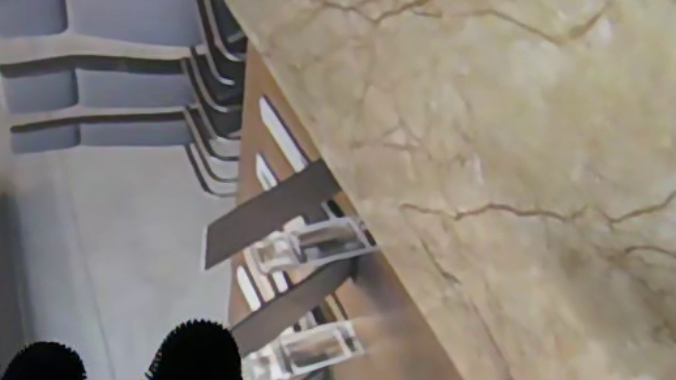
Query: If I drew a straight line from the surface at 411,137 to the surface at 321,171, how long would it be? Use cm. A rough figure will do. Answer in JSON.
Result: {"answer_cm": 25}
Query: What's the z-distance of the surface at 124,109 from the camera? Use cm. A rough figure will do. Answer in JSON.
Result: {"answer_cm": 79}
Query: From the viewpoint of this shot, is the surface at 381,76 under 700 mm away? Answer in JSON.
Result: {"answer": true}
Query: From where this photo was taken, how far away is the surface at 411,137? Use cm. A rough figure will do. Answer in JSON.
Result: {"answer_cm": 45}
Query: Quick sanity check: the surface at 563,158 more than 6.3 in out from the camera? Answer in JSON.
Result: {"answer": true}
